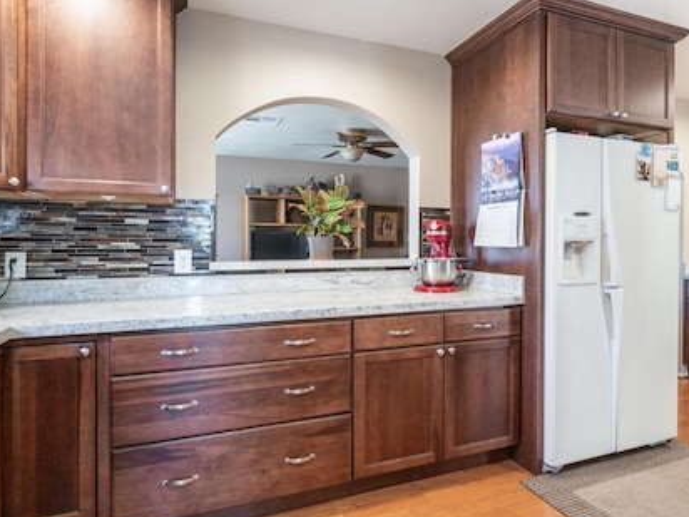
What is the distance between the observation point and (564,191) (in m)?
2.21

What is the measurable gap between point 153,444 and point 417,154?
1.98m

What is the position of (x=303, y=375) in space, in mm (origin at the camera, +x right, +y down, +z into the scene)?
(-159, 471, 2009)

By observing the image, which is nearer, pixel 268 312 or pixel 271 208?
pixel 268 312

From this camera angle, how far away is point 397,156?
6.76m

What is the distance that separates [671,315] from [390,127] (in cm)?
184

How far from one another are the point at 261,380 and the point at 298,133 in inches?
158

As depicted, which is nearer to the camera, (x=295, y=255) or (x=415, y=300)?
(x=415, y=300)

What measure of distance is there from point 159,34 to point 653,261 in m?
2.56

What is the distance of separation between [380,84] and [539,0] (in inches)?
37.5

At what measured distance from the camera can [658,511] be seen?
77.2 inches

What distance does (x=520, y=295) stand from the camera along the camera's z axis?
7.79 ft

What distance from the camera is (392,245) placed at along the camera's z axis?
7.78 meters

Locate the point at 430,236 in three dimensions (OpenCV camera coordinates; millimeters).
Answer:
(476, -120, 2642)

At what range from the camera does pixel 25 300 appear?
2.22m

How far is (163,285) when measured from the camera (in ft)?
7.87

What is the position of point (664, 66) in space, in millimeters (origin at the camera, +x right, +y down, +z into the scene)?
(1716, -1030, 2466)

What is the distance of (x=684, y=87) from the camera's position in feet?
11.3

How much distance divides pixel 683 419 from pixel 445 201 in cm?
201

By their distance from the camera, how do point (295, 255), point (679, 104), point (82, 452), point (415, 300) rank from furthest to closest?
point (295, 255) > point (679, 104) > point (415, 300) > point (82, 452)

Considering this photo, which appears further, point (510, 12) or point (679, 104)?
point (679, 104)

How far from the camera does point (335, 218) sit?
3183 millimetres

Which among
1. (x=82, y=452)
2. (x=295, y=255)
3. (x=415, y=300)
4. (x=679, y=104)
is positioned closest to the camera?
(x=82, y=452)
